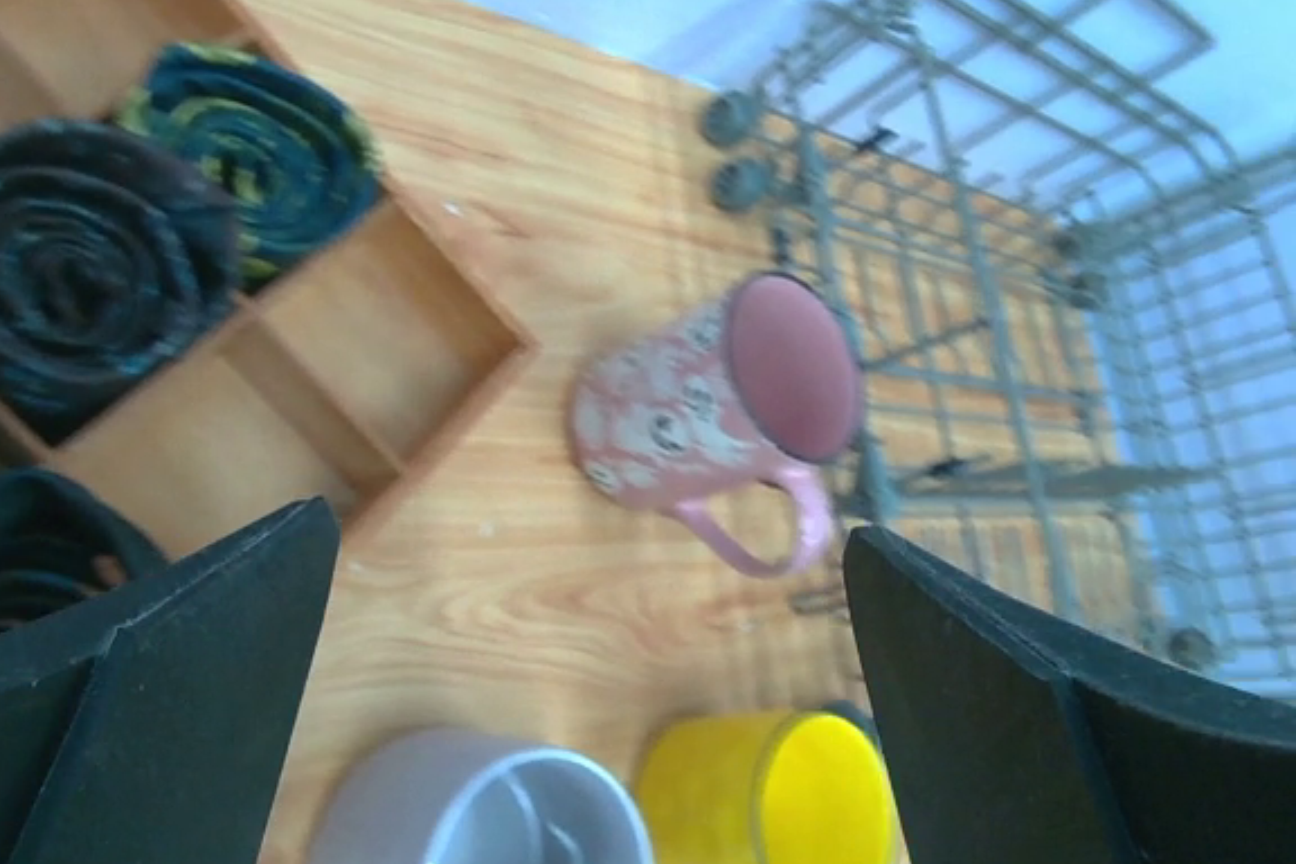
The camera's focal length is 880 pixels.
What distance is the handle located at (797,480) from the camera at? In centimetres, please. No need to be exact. It's roughly 37cm from the lens.
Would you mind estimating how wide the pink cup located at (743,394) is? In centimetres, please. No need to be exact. About 13cm, judging by the image.
